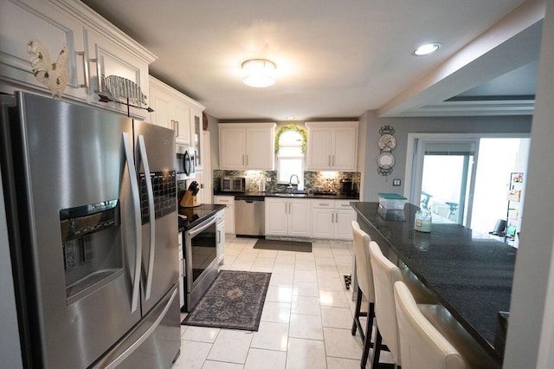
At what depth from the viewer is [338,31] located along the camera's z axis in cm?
154

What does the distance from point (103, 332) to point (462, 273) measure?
70.3 inches

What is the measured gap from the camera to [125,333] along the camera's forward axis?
1.18 meters

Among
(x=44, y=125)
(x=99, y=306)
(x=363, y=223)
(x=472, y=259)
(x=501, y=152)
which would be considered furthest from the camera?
(x=501, y=152)

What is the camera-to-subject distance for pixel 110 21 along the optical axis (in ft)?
4.80

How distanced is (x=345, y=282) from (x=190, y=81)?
3.13 meters

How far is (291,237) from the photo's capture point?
15.0ft

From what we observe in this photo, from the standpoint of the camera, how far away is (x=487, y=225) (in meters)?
4.66

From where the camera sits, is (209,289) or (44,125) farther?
(209,289)

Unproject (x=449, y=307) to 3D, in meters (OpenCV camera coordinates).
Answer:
(0.68, 0.48, 0.86)

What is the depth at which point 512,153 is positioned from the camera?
13.8ft

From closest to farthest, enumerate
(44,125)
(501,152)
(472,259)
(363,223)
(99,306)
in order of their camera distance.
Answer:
(44,125) < (99,306) < (472,259) < (363,223) < (501,152)

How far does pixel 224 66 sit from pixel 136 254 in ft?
5.85

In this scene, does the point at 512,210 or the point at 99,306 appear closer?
the point at 99,306

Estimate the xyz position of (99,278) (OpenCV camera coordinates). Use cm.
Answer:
(-84, 44, 104)

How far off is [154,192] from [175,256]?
583mm

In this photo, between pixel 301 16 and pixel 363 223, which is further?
pixel 363 223

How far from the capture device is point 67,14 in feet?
3.74

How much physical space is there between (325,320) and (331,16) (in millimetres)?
2584

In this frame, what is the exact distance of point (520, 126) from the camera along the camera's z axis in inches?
139

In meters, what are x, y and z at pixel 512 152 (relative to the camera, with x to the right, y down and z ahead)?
(4.49, -0.60, 4.20)

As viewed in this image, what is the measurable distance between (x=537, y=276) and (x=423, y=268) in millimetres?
726

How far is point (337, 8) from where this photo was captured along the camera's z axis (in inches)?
51.4
